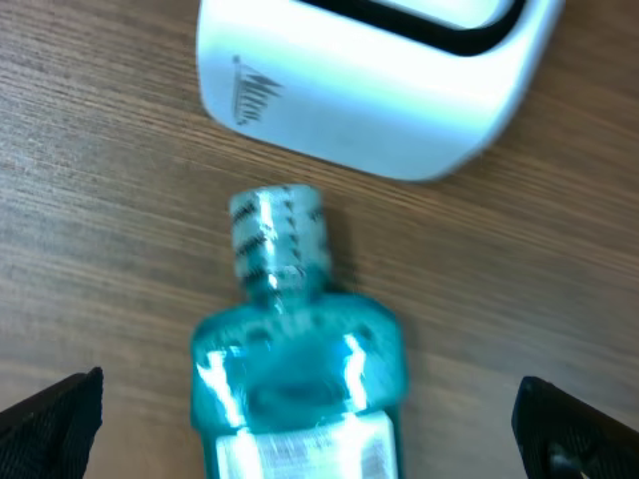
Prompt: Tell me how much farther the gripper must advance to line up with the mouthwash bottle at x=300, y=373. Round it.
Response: 0.03 m.

